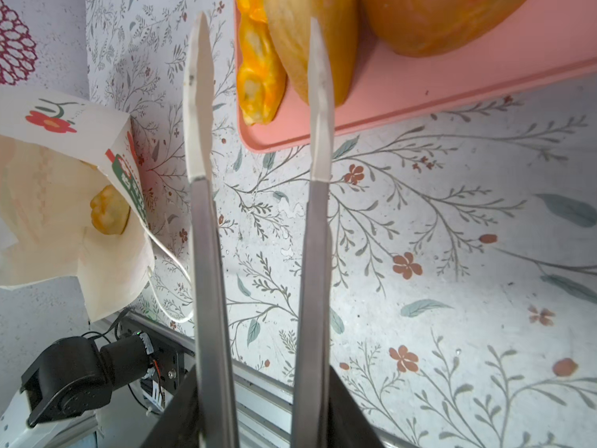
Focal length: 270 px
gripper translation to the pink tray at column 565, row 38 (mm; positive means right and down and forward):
[155, -108, 97]
